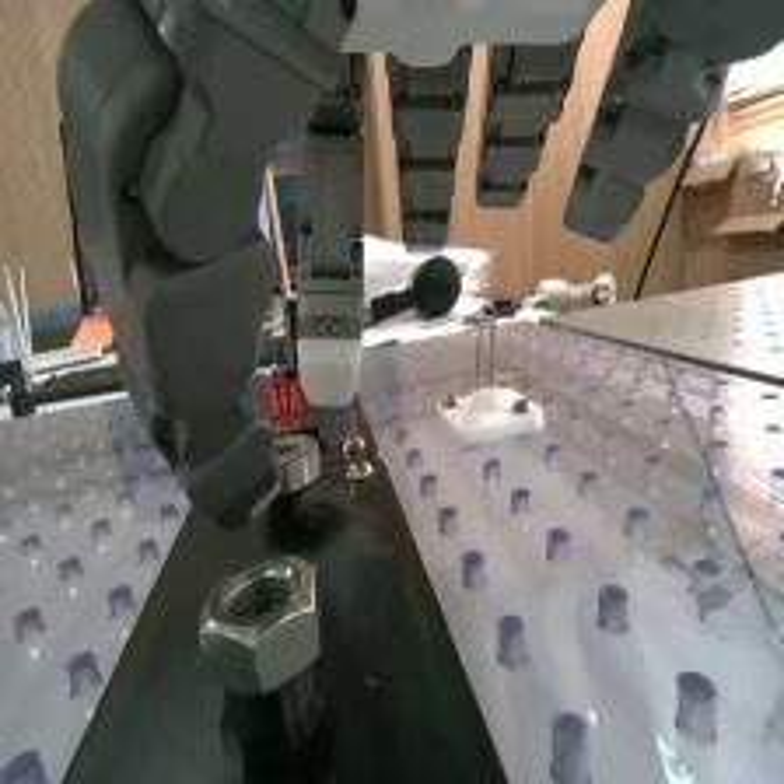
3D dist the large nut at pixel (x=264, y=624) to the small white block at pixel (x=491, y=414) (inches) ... 5.8
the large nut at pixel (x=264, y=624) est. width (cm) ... 1.8
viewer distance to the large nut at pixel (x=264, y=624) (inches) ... 2.9
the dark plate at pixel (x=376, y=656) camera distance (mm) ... 91
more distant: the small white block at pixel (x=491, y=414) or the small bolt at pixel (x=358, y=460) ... small white block
